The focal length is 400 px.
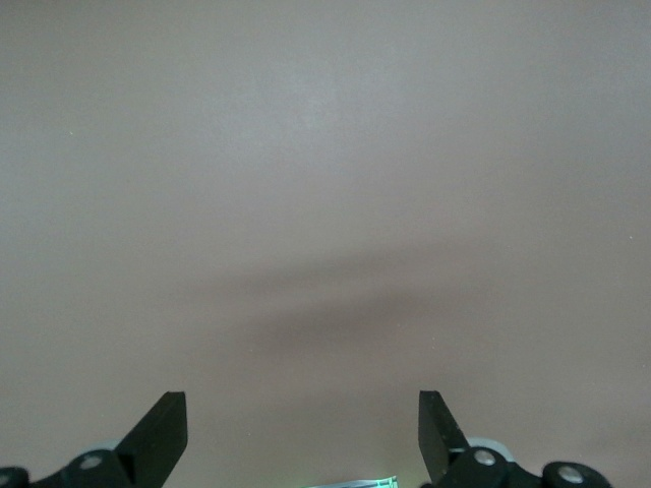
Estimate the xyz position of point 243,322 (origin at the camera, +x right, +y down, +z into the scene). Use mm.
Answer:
(-133, 116, 616)

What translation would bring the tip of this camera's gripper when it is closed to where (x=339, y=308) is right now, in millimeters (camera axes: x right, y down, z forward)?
(27, 31, 451)

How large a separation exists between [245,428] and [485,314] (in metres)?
0.434

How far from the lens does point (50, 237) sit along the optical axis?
583 mm

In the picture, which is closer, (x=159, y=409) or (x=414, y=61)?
(x=159, y=409)

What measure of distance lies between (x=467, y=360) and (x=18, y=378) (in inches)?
28.41

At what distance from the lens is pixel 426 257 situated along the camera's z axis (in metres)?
0.602

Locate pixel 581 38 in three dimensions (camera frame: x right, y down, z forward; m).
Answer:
(0.352, -0.293, 0.545)

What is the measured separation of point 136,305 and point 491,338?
0.562 meters

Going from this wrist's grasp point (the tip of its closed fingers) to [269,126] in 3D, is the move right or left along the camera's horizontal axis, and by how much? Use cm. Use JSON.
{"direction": "left", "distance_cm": 7.4}

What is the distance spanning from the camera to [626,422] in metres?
0.667

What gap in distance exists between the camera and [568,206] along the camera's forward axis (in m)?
0.592

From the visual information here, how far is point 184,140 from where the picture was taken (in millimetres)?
560

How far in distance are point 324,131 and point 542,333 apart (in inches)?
18.49

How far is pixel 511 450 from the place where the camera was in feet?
2.206

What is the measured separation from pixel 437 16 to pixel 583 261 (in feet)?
1.396

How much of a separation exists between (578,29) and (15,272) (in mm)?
890

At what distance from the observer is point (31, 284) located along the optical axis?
0.596 m

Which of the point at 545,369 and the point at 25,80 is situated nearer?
the point at 25,80

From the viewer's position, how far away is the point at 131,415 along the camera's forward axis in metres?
0.643

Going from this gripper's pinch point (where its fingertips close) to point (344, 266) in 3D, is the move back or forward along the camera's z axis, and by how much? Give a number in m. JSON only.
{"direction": "forward", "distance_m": 0.438}

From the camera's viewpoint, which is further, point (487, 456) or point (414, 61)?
point (414, 61)

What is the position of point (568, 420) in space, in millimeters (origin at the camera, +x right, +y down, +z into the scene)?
(407, 292, 664)

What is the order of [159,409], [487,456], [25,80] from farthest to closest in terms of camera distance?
[25,80] → [159,409] → [487,456]

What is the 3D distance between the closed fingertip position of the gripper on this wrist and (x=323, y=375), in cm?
49.4

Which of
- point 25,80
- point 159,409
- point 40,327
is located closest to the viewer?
point 159,409

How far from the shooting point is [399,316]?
620 millimetres
